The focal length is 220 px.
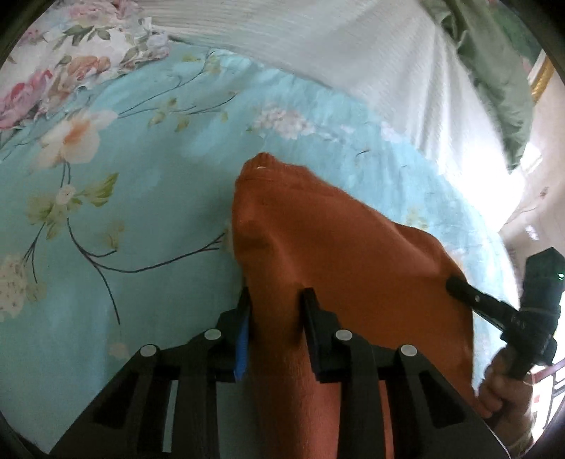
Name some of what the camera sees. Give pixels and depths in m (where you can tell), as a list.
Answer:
- white ribbed blanket [353, 60]: 0.269 m
- pink floral pillow [60, 67]
- rust-orange cloth [346, 268]: 0.134 m
- green pillow [494, 71]
- light blue floral bedspread [141, 219]: 0.128 m

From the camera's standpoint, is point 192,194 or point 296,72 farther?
point 296,72

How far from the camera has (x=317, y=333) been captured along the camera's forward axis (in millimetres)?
78

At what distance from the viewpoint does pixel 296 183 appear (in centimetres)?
14.0

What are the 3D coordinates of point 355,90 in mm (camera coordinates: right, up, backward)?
(141, 269, -319)

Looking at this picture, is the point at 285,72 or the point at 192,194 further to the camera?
the point at 285,72

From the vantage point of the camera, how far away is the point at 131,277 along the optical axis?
109 mm

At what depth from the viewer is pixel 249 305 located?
100 mm

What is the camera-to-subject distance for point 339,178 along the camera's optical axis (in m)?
0.235

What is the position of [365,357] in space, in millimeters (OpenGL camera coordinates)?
(29, -40, -61)

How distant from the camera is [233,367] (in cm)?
6.4

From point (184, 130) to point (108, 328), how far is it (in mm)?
174

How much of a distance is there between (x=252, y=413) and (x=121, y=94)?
320 millimetres

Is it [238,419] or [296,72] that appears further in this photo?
[296,72]

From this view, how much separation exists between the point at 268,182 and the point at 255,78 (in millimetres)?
233

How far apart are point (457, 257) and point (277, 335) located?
0.392 m

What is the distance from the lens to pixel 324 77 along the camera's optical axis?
1.007ft

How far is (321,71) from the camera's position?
297 mm
